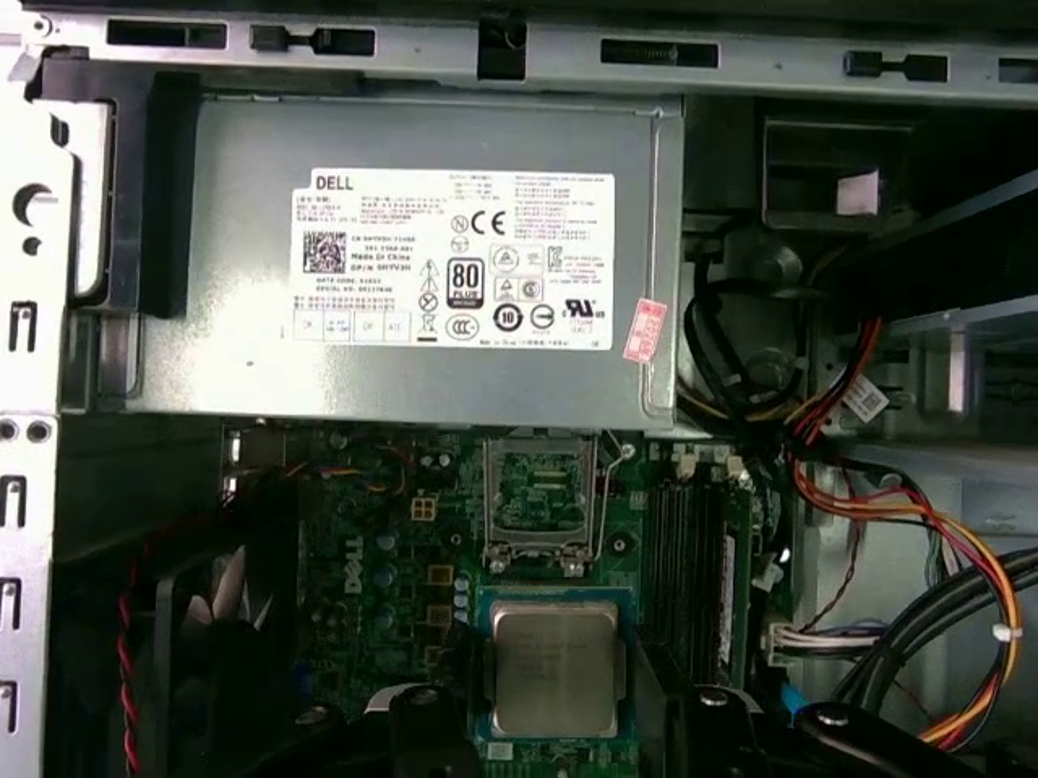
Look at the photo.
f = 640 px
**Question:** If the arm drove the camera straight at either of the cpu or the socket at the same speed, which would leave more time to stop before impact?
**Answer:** The socket.

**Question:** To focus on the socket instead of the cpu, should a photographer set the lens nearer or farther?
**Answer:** Farther.

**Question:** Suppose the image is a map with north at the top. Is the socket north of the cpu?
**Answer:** Yes.

